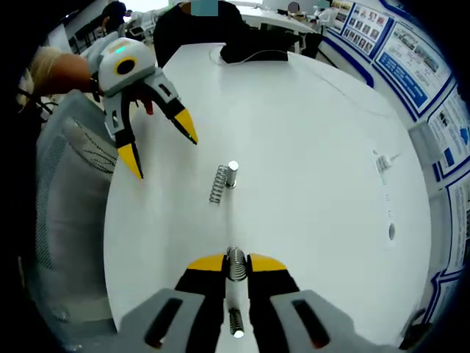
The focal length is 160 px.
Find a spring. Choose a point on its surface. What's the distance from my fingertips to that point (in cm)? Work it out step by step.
Where the fingertips would meet: at (242, 252), depth ≈ 12.5 cm
Spring: at (219, 180), depth ≈ 22.2 cm
Forward = object depth − fingertip depth = 22.2 − 12.5 = 9.7 cm
Right of the fingertips ≈ -3.1 cm
Down from the fingertips ≈ -6.3 cm
Straight-line distance = √(forward² + right² + down²) = √(9.7² + (-3.1)² + (-6.3)²) = 12.0 cm
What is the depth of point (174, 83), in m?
0.301
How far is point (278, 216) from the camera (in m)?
0.213
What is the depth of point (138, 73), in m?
0.128
